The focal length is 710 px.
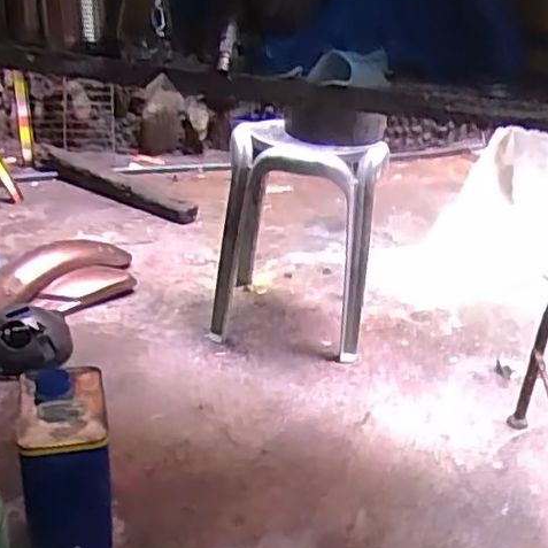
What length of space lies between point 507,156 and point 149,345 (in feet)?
3.635

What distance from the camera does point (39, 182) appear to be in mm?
2208

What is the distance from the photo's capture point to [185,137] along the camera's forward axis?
2345 millimetres

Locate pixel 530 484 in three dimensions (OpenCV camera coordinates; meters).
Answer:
(0.425, 0.349, 1.136)

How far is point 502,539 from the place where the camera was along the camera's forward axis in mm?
1027

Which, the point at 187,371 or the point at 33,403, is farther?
the point at 187,371

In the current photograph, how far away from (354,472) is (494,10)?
70.2 cm

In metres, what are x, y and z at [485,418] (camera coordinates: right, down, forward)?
(0.384, 0.263, 1.255)

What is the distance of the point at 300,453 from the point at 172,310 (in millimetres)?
565

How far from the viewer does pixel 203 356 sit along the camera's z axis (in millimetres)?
1444

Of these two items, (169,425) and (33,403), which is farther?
(169,425)

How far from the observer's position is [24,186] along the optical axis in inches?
84.65

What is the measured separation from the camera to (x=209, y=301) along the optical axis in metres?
1.623

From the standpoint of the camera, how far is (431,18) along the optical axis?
2.609 feet

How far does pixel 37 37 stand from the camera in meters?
0.682

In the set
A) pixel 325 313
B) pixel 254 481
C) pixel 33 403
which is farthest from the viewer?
pixel 325 313

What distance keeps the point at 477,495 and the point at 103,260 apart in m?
1.024

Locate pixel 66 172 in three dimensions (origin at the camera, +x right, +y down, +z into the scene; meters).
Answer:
(-0.645, -0.312, 2.280)

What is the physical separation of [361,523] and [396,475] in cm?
12.6

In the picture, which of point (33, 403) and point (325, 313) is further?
point (325, 313)

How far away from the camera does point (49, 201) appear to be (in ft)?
6.928

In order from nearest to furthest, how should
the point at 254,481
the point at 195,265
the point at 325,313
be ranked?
the point at 254,481, the point at 325,313, the point at 195,265

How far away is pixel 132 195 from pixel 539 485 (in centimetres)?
146.1
